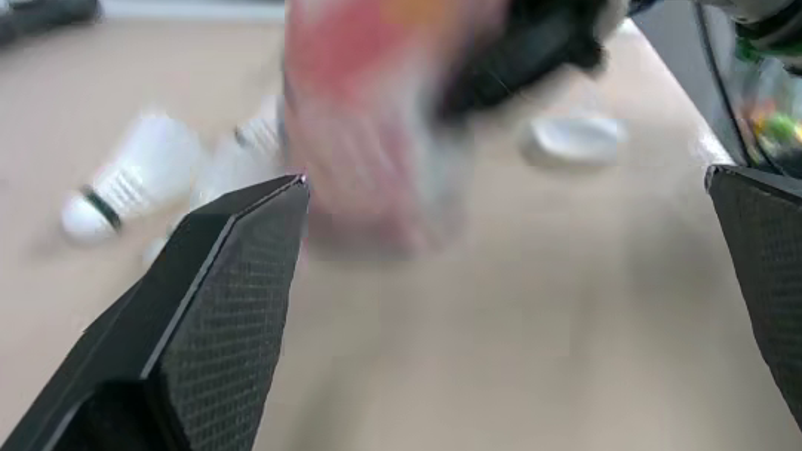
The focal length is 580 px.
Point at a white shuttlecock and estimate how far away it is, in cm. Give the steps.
Position in the image: (153, 168)
Opposite edges: (86, 242), (187, 127)
Size in the image = sqrt((187 - 86)^2 + (242 - 127)^2) = 153 px
Real size ≈ 8.8 cm
Distance = focal length * real size / size in the image = 580 * 8.8 / 153 = 33.4 cm
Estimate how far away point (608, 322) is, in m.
0.269
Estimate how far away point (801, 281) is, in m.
0.075
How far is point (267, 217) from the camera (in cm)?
8.3
